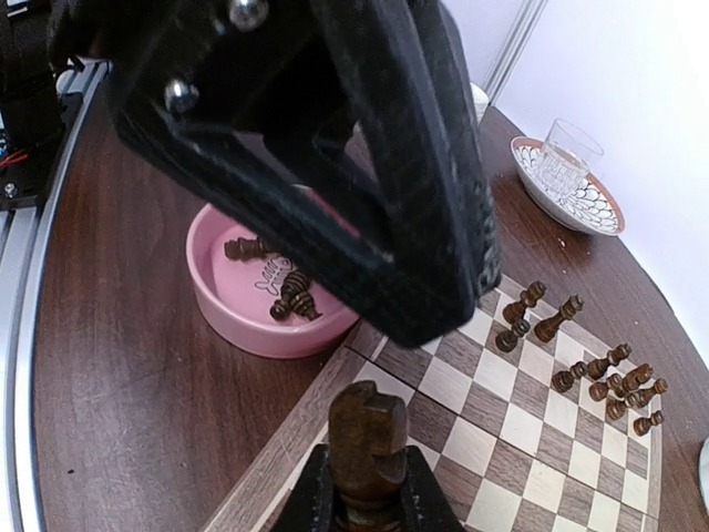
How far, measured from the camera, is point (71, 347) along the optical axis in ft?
0.597

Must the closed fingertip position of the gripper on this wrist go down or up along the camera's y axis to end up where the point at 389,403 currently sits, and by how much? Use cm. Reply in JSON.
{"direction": "up", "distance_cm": 2.6}

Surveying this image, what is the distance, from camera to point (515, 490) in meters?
0.182

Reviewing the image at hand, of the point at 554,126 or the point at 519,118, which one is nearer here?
the point at 554,126

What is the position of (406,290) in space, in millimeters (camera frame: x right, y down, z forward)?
(8, 5, 61)

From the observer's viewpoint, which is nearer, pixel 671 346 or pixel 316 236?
pixel 316 236

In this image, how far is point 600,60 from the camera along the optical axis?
1.611 ft

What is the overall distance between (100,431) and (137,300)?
0.298 feet

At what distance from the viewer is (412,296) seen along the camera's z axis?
6.1 centimetres

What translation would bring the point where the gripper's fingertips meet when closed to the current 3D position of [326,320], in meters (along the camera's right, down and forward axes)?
(-0.019, -0.024, 0.106)

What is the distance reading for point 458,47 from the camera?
3.20 inches

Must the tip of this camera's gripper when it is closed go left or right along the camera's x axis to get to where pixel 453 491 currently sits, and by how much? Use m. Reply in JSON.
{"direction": "right", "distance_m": 0.049}

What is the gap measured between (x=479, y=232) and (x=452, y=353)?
17.5 cm

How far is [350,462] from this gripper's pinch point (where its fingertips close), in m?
0.029

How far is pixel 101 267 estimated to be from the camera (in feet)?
0.734

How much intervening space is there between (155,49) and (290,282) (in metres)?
0.192

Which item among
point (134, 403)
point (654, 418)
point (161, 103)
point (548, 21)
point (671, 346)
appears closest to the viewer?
point (161, 103)

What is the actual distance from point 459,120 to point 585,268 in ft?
1.362

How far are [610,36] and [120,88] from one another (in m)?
0.716

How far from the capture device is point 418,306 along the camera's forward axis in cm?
6.2

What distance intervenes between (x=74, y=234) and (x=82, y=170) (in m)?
0.084

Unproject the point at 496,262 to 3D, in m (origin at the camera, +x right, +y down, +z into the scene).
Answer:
(0.031, 0.000, 0.081)

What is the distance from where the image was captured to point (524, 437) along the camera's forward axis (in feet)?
0.679

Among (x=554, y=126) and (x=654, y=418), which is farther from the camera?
(x=554, y=126)

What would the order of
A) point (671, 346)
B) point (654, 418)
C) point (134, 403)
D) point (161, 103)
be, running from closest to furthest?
point (161, 103) < point (134, 403) < point (654, 418) < point (671, 346)

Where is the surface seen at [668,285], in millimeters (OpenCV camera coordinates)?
(476, 34, 444)

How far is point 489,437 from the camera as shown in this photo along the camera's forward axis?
0.662 feet
